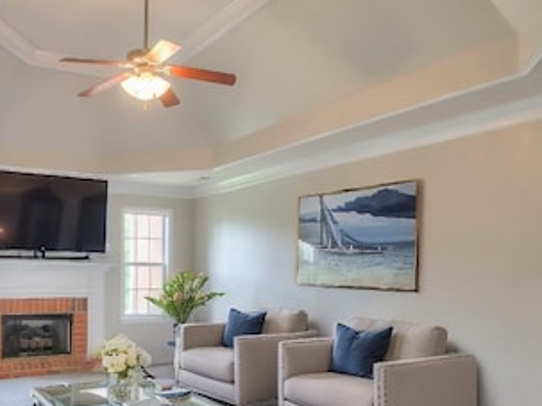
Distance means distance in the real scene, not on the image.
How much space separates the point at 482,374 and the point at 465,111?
1.91 m

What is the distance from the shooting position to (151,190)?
7265mm

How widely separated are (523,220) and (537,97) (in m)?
0.82

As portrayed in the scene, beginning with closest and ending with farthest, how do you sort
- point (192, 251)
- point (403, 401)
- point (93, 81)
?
point (403, 401) → point (93, 81) → point (192, 251)

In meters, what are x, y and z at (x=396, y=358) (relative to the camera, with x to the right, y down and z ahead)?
(0.92, 1.19, 4.30)

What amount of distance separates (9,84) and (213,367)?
337 centimetres

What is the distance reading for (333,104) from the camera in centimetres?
500

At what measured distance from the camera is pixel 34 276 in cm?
621

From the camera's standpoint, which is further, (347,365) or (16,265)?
(16,265)

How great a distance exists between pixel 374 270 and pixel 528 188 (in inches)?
55.8

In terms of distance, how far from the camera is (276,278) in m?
6.15

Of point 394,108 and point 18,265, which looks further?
point 18,265

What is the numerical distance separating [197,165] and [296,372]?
2971mm

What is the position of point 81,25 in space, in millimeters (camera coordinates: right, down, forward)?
(-1570, -1449, 4478)

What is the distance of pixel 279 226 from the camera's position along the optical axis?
6.15 meters

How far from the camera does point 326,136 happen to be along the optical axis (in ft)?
16.4

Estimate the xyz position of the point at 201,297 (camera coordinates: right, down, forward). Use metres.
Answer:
(-0.87, 1.17, 6.65)

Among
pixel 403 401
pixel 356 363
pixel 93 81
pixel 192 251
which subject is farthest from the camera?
pixel 192 251

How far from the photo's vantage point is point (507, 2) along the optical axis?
3598mm

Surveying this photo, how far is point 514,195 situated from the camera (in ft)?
13.8

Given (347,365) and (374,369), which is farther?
(347,365)

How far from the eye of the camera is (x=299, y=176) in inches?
234

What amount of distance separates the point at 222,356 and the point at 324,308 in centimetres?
119
